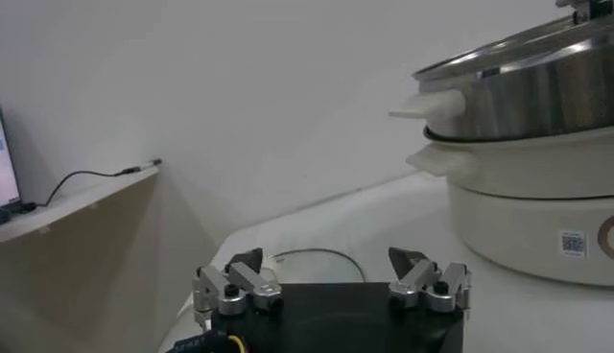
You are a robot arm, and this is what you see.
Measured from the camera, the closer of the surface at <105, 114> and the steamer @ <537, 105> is the steamer @ <537, 105>.
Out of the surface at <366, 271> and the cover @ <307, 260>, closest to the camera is the surface at <366, 271>.
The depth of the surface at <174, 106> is 68.2cm.
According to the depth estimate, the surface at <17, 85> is 67.8cm from the camera.
